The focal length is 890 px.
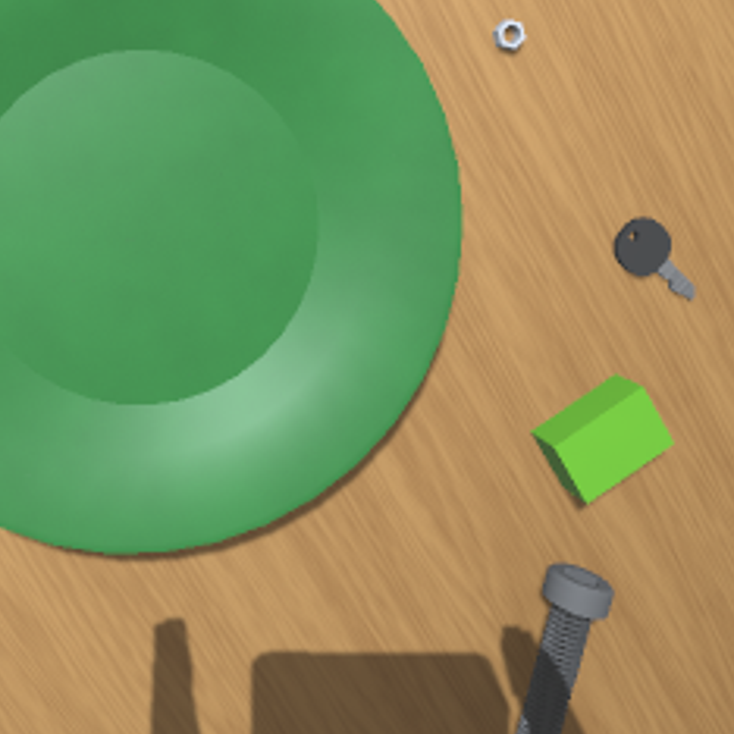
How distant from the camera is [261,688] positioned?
37.1 cm

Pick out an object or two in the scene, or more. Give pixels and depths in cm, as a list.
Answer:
- key (650, 255): 37.4 cm
- nut (515, 29): 33.3 cm
- plate (133, 224): 30.4 cm

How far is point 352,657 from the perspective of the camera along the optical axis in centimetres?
38.1

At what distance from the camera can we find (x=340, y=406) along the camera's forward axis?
33.4 centimetres

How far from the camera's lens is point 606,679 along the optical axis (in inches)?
16.59

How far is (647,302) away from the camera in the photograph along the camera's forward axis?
15.08 inches

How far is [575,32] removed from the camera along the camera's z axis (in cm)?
34.4

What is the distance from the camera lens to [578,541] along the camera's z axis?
40.0 cm
